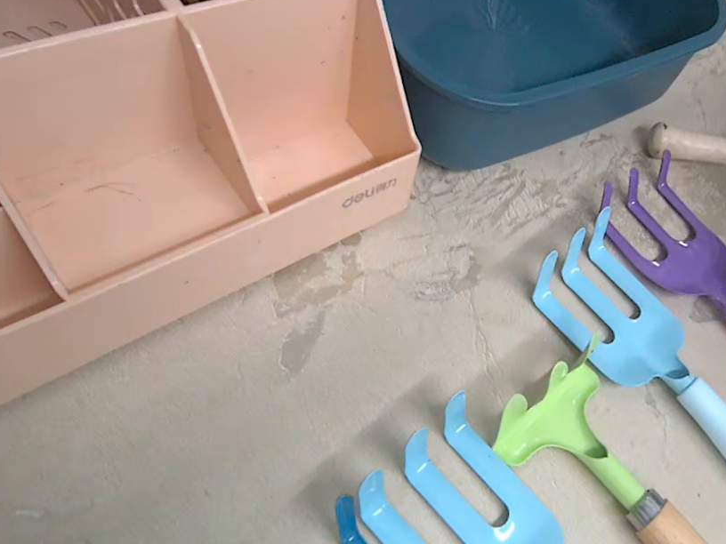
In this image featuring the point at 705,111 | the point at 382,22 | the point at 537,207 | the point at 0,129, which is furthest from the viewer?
the point at 705,111

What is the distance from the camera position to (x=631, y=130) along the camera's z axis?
40.2cm

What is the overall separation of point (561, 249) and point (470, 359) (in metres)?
0.094

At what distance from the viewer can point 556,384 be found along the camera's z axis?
0.951ft

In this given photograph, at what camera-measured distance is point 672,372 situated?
0.298 meters

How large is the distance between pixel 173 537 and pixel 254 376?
0.070 m

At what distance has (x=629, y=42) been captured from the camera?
44.4 centimetres

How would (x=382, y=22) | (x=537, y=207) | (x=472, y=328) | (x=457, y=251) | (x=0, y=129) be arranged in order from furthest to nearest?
(x=537, y=207), (x=457, y=251), (x=472, y=328), (x=382, y=22), (x=0, y=129)

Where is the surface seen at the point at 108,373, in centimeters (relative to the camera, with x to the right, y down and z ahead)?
(-10.2, 4.3, 28.7)

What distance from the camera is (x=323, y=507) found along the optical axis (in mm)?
261

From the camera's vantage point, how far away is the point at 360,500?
0.248 metres

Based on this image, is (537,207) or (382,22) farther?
(537,207)

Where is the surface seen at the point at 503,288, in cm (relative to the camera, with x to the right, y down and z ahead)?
(7.7, 0.8, 32.5)

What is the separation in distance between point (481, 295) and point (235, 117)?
140mm

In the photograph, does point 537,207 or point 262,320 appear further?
point 537,207

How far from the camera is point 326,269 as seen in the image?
32.2cm

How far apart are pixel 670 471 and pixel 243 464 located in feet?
0.681

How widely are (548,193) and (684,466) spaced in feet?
0.569

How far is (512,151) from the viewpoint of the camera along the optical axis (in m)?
0.344

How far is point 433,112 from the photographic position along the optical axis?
1.025 ft

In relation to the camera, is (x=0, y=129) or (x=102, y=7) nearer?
(x=0, y=129)

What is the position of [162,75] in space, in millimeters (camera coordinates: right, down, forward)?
(-73, -70, 274)

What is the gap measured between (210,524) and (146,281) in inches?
3.69
